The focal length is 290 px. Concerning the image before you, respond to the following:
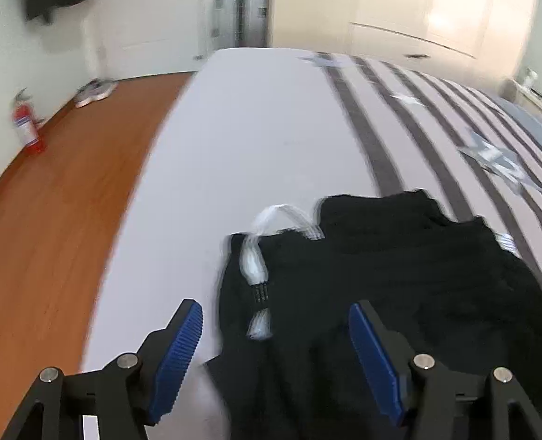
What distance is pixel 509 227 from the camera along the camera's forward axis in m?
0.324

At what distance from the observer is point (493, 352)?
169 millimetres

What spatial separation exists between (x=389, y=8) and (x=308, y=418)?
1.521 metres

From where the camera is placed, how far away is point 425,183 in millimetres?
372

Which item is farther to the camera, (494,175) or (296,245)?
(494,175)

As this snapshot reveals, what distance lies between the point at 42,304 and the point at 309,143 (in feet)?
3.010

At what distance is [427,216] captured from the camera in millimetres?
262

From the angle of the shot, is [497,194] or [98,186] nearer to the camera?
[497,194]

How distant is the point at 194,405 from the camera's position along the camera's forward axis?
0.609ft

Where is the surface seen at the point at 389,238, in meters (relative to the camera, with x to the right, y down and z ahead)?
(0.105, 0.016, 0.242)

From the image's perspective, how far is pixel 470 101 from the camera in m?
0.641

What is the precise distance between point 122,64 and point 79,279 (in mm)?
1487

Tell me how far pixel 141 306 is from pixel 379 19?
1468 millimetres

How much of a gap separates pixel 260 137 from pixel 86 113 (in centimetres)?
158.4

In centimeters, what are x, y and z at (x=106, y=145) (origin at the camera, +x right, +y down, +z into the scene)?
(-79.0, -36.1, 120.7)

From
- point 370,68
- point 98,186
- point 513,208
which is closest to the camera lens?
point 513,208

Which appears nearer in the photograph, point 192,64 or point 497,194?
point 497,194

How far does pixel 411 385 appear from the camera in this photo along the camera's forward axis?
6.2 cm

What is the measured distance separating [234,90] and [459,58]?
1413mm

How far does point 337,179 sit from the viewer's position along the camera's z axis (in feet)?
1.193

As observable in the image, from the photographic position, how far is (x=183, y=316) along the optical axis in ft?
0.309

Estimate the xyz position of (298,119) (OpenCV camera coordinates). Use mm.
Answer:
(44, -167, 461)

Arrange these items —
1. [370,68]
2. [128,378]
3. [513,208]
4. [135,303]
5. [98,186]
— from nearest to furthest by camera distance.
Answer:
[128,378], [135,303], [513,208], [370,68], [98,186]
